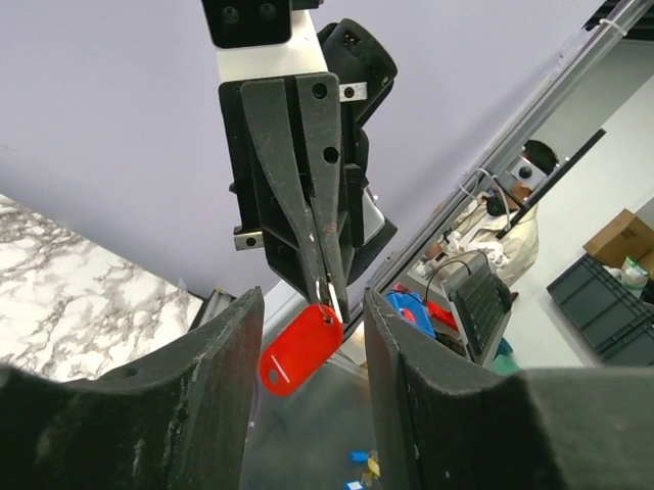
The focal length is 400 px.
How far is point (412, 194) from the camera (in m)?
0.803
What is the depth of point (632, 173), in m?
2.600
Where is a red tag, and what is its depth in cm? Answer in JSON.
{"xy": [312, 337], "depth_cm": 16.2}
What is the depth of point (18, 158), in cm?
78.2
